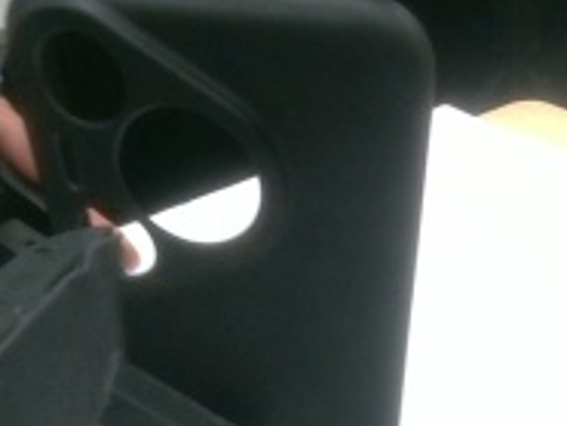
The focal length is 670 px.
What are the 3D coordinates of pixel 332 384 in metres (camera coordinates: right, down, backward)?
(0.011, 0.037, -0.142)

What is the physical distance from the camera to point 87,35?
4.66 inches

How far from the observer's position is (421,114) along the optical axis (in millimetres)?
107

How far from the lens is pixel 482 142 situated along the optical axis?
0.52 metres

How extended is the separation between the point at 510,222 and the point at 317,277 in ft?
1.06

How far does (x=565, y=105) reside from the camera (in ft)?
4.91

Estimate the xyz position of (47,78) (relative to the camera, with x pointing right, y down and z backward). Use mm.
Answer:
(-43, -25, -125)

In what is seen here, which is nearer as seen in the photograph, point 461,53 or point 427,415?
point 427,415

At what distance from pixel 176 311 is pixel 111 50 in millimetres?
59

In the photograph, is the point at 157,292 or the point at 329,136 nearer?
the point at 329,136

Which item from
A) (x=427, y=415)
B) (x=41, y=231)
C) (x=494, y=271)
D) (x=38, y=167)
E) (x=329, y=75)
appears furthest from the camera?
(x=494, y=271)

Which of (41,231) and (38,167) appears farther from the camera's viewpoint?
(41,231)

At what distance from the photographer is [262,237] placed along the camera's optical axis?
0.13 m

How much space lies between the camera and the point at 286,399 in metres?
0.15

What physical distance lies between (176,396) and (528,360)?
8.55 inches

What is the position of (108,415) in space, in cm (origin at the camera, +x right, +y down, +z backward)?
(-4.1, 4.8, -16.1)

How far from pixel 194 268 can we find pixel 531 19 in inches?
58.93

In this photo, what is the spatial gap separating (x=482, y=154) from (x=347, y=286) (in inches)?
15.80

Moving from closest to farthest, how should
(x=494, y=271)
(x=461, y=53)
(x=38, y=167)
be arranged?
(x=38, y=167), (x=494, y=271), (x=461, y=53)

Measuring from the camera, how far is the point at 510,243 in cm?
39.9

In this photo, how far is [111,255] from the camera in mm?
96

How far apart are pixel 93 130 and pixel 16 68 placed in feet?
0.06

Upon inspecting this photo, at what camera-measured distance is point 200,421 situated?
156 mm
